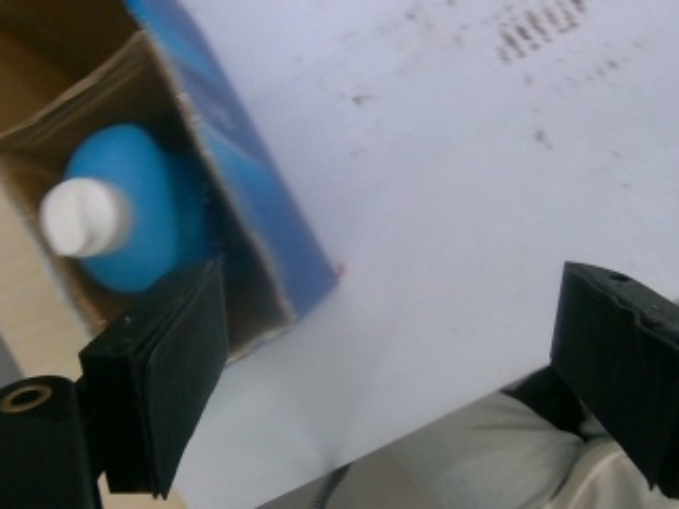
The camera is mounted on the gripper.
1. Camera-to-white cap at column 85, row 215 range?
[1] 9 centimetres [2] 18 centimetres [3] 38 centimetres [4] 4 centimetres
[2]
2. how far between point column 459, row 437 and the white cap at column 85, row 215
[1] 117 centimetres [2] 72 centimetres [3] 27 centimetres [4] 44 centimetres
[4]
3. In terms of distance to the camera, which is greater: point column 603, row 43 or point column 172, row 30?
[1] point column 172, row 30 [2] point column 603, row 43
[2]
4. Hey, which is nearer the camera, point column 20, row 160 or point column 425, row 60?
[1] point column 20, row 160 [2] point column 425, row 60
[1]
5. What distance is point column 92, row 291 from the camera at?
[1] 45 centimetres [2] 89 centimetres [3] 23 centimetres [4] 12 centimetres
[3]
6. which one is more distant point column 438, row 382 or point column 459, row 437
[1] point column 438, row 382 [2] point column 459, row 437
[2]
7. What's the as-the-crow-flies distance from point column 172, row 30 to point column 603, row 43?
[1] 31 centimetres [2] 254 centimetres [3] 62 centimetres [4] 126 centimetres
[1]
